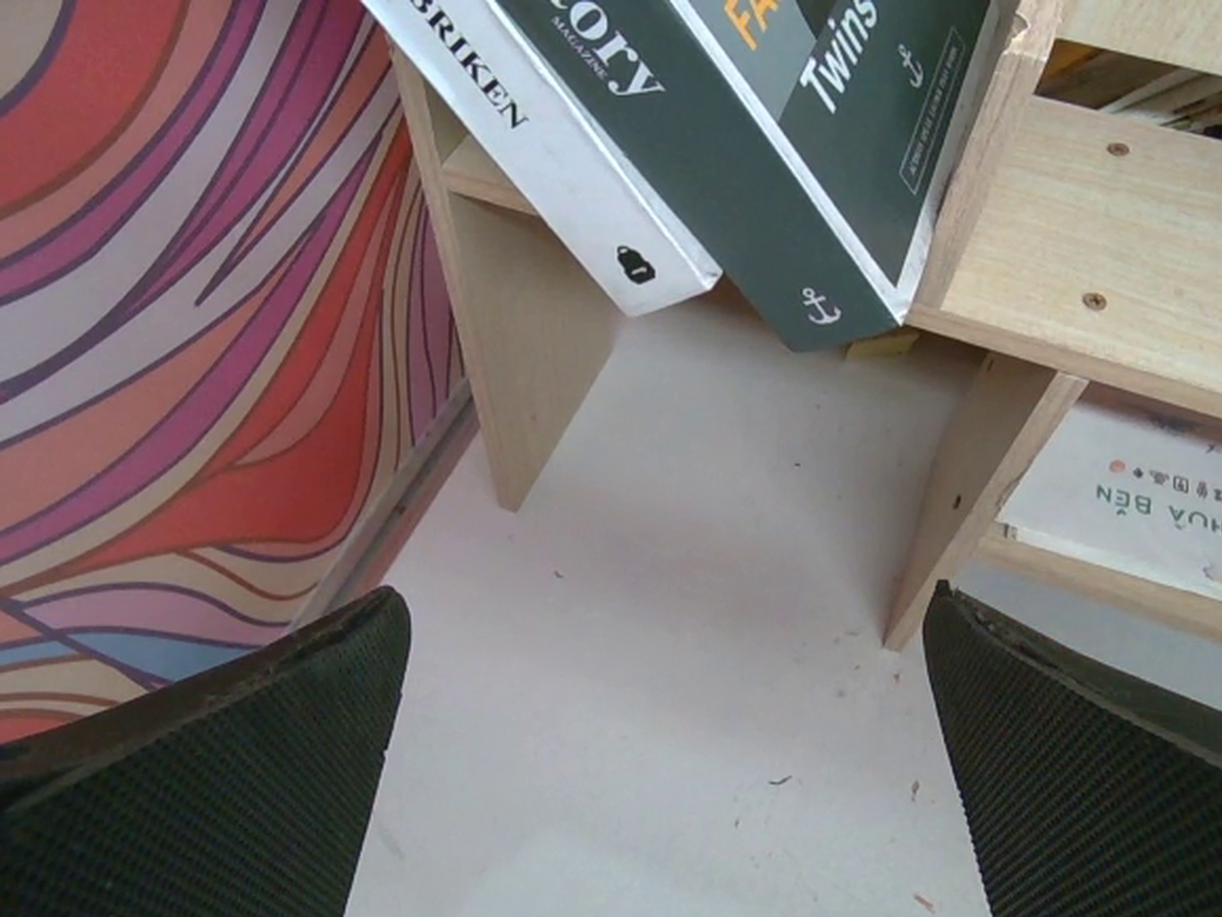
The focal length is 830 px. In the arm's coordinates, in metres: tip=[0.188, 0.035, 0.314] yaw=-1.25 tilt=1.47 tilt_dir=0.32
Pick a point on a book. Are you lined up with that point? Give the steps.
Book: at (470, 53)
Spot straight below the gripper: (641, 894)
Error right in the picture ≈ -0.050 m
Error up in the picture ≈ 0.140 m
Picture right, in the arm's axes = (cos(yaw), sin(yaw)) = (cos(-1.25), sin(-1.25)) = (0.315, -0.949)
Picture up, in the arm's axes = (-sin(yaw), cos(yaw)) = (0.949, 0.315)
Move = error right × picture right + error up × picture up = -0.050 × (0.315, -0.949) + 0.140 × (0.949, 0.315) = (0.117, 0.092) m
Target = tip + move = (0.188, 0.035) + (0.117, 0.092) = (0.305, 0.127) m
Distance to move = √(0.117² + 0.092²) = 0.149 m
Lined up (within 0.02 m)? 0.149 ≥ 0.02, so no
